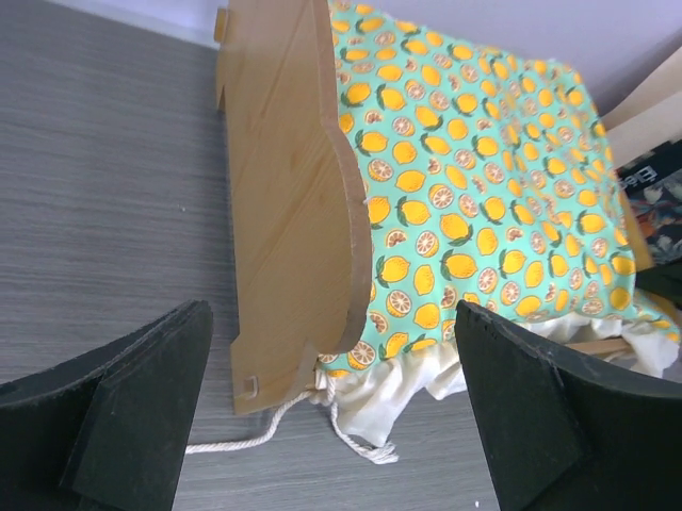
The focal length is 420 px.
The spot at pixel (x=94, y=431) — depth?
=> Roughly 76 mm
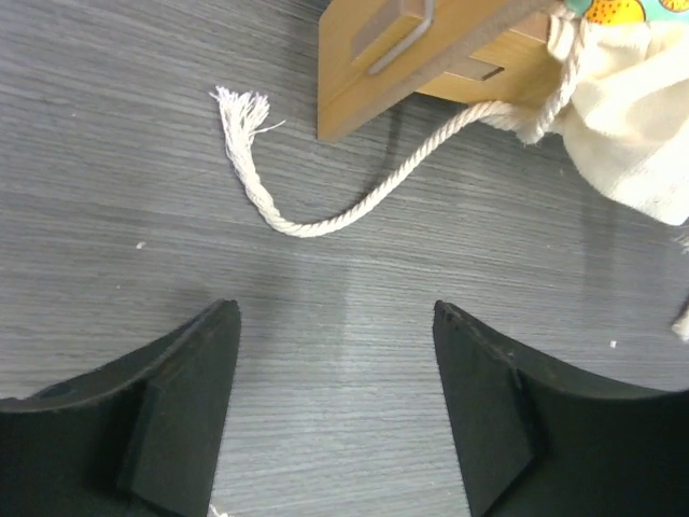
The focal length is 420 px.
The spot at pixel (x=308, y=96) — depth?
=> Roughly 204 mm
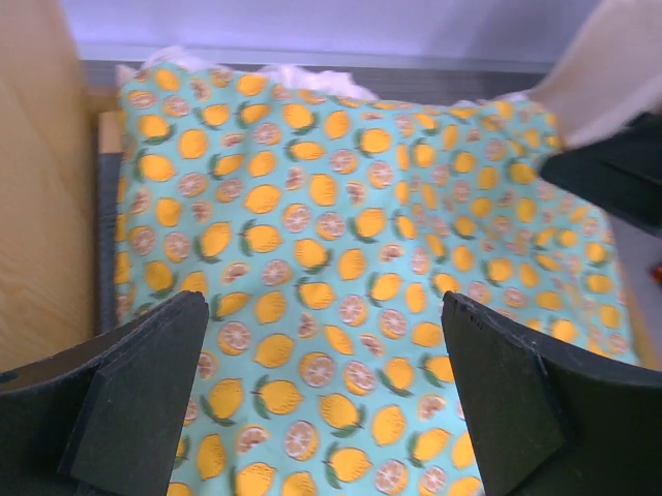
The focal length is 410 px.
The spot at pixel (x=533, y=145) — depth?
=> Roughly 377 mm
